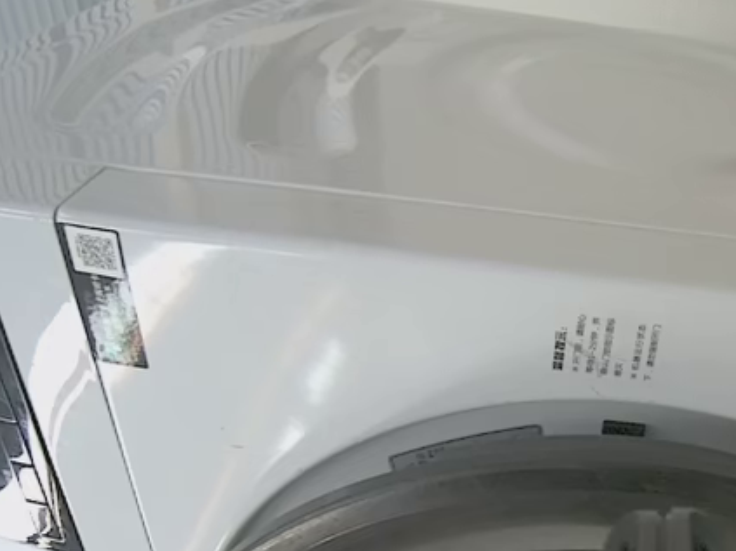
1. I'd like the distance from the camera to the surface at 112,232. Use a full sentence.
Seen from the camera, the surface at 112,232 lies at a depth of 42.1 cm.
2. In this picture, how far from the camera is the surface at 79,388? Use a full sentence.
The distance from the camera to the surface at 79,388 is 46.7 cm.
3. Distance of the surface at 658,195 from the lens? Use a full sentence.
By my estimate, the surface at 658,195 is 43.4 cm from the camera.
